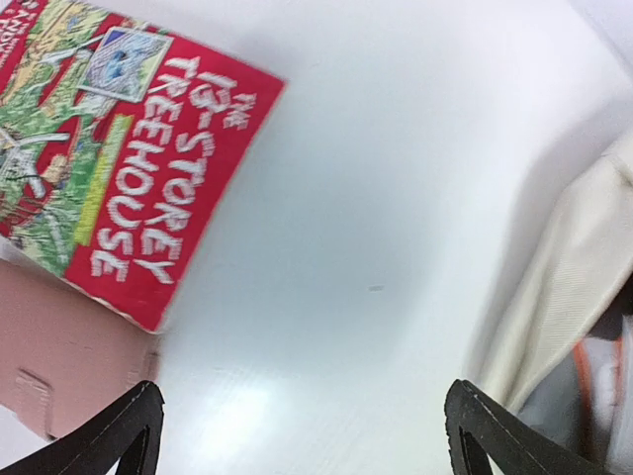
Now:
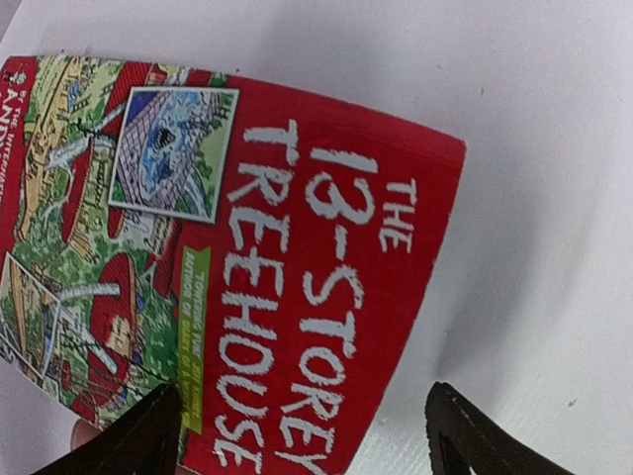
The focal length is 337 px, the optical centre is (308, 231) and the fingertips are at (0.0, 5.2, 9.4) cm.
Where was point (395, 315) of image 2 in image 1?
[227, 161]
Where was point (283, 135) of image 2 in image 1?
[189, 63]
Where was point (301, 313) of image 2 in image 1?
[173, 155]
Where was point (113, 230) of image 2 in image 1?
[74, 102]
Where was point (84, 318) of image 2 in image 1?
[33, 156]
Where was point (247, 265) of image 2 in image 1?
[149, 126]
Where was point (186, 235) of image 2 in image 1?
[120, 107]
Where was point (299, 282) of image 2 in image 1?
[176, 138]
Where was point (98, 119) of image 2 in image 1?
[84, 40]
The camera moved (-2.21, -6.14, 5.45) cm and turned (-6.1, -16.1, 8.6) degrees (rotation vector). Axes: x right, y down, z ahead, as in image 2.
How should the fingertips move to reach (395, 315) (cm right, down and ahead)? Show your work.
Match in image 1: (227, 161)
Lens distortion: small
With the camera's turn undone = (227, 161) rotated by (6.1, 16.1, -8.6) degrees = (310, 131)
Shift in y = 131 - 315 = -184 px
Pixels from centre = 131 - 231 = -100 px
Depth = (focal length · move down - pixels from centre · move ahead) / shift = (337 · (-6.14) - (-100) · 5.45) / (-184) = (-2069.18 - (-545)) / (-184) = -1524.18 / (-184) = 8.3 cm
Right of the camera = (x - centre x) · depth / focal length = (395 - 308) · 8.3 / 337 = 2.1 cm
Down from the camera = (y - centre y) · depth / focal length = (315 - 231) · 8.3 / 337 = 2.1 cm
Offset = (right, down, depth) - fingertips = (2.1, 2.1, 8.3) - (0.0, 5.2, 9.4) = (2.1, -3.1, -1.1) cm
Would closing now pinch that exact spot? no
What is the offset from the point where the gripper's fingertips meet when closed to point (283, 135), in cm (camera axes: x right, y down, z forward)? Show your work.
Match in image 1: (189, 63)
Lens distortion: too large to triangulate
Estimated depth ≈ 8.6 cm
Right of the camera = (x - centre x) · depth / focal length = (283 - 308) · 8.6 / 337 = -0.6 cm
Down from the camera = (y - centre y) · depth / focal length = (135 - 231) · 8.6 / 337 = -2.4 cm
Offset = (right, down, depth) - fingertips = (-0.6, -2.4, 8.6) - (0.0, 5.2, 9.4) = (-0.6, -7.6, -0.8) cm
Would closing now pinch that exact spot? no
